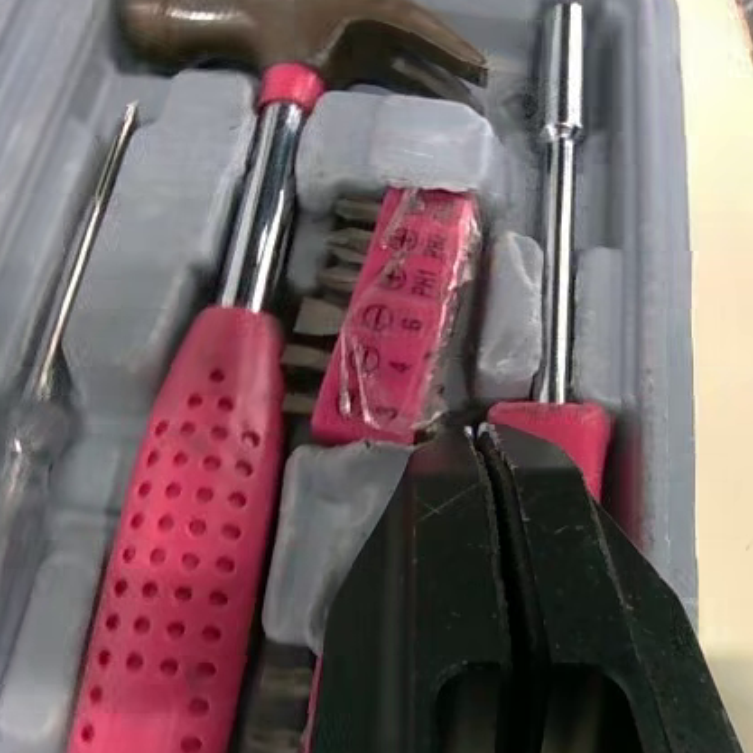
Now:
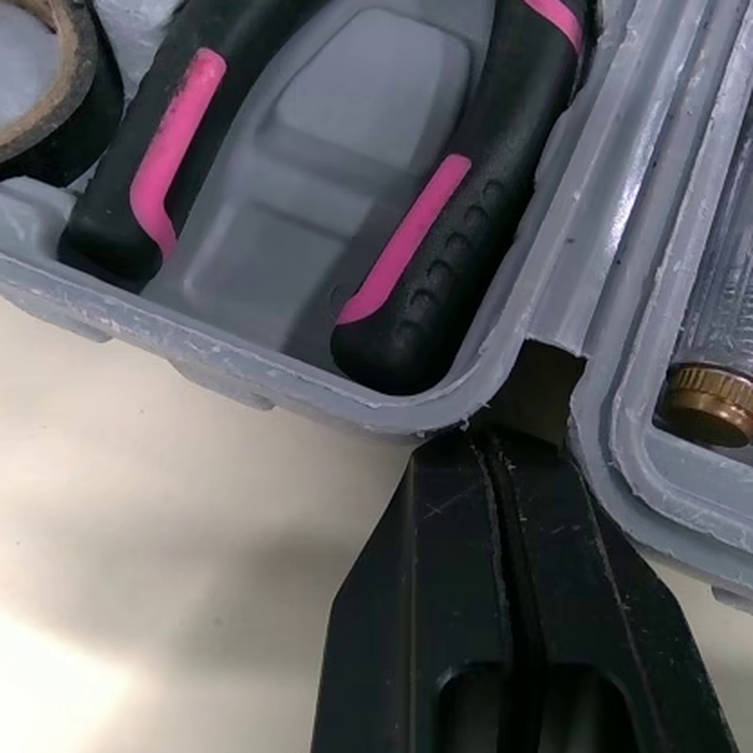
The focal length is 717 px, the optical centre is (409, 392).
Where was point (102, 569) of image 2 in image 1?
out of view
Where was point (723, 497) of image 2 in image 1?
out of view
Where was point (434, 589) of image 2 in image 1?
on the gripper
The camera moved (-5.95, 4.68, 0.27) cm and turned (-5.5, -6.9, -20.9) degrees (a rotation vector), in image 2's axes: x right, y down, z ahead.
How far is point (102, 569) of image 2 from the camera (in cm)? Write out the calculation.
Same point in image 1: out of view, so can't triangulate
Depth by eye ≈ 9.5 cm
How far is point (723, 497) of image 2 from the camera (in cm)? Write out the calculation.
Same point in image 1: out of view, so can't triangulate
Depth by eye ≈ 8.0 cm
